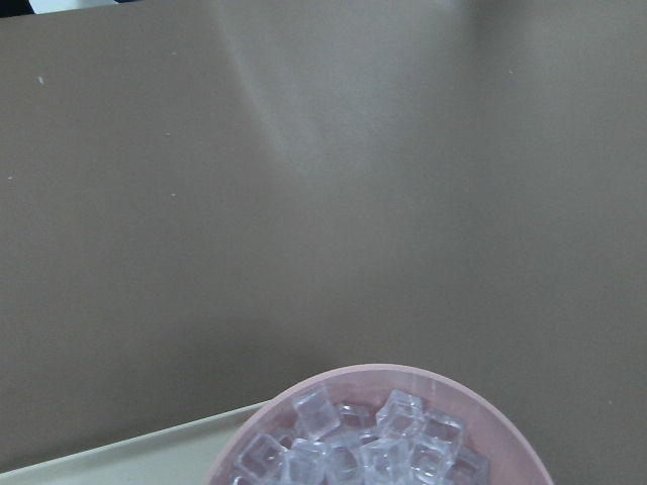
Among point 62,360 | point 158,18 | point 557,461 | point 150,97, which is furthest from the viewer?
point 158,18

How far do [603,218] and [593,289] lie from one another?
74 millimetres

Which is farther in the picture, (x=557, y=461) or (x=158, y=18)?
(x=158, y=18)

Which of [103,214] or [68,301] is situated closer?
[68,301]

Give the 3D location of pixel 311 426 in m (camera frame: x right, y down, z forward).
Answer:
(-0.007, 0.102, 0.265)

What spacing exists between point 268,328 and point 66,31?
1.068 feet

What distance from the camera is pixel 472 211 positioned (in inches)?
16.48

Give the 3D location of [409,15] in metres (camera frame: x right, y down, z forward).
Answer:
(0.090, -0.241, 0.492)

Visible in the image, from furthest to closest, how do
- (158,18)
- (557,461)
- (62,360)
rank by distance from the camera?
(158,18) → (557,461) → (62,360)

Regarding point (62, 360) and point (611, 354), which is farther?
point (611, 354)

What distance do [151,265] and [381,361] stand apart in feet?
0.623

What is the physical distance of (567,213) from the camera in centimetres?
43.4

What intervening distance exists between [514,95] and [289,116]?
231 millimetres

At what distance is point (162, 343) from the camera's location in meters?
0.339

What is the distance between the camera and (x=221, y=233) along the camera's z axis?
375 mm

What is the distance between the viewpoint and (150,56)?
0.425 m

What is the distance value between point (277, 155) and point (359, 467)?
0.839 feet

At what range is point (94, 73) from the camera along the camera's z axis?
410 millimetres

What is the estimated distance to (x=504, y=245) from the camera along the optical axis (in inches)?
16.22

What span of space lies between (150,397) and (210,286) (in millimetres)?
88

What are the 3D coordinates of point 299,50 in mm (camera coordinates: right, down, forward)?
(-23, -188, 454)

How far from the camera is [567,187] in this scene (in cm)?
44.4

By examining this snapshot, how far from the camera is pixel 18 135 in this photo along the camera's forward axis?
37.8 centimetres
